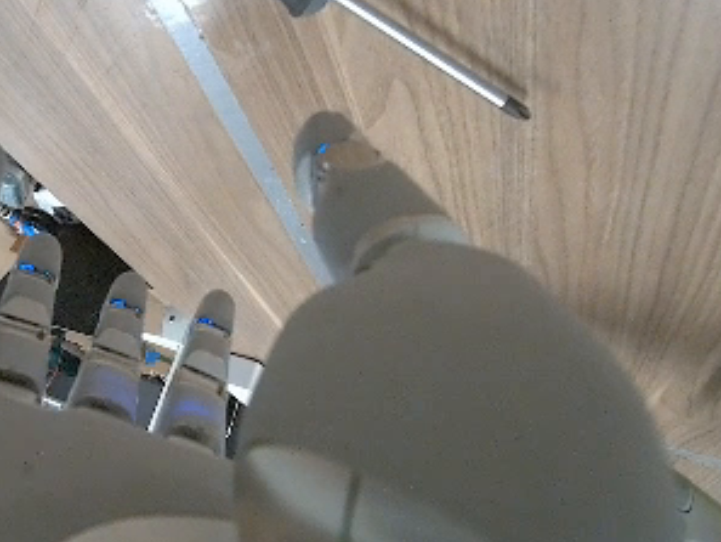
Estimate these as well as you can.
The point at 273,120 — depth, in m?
The point at 273,120 sits about 0.315 m away.
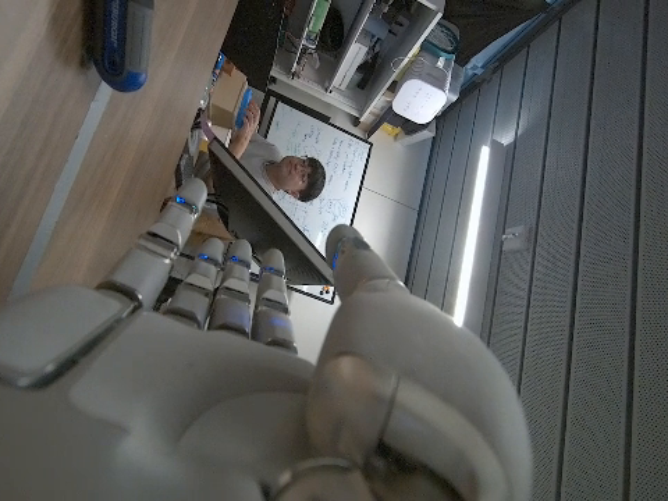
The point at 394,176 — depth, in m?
The point at 394,176 sits about 2.693 m away.
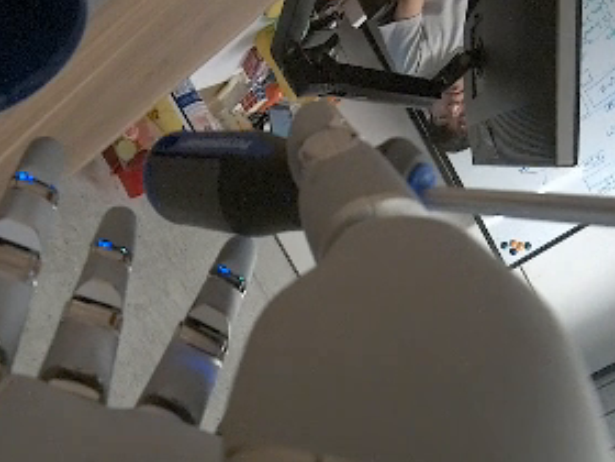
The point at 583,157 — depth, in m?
The point at 583,157 sits about 2.056 m away.
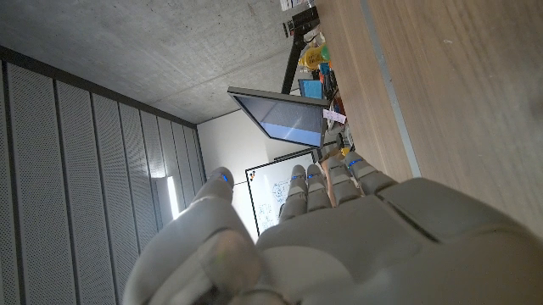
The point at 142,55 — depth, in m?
The point at 142,55 sits about 1.300 m away.
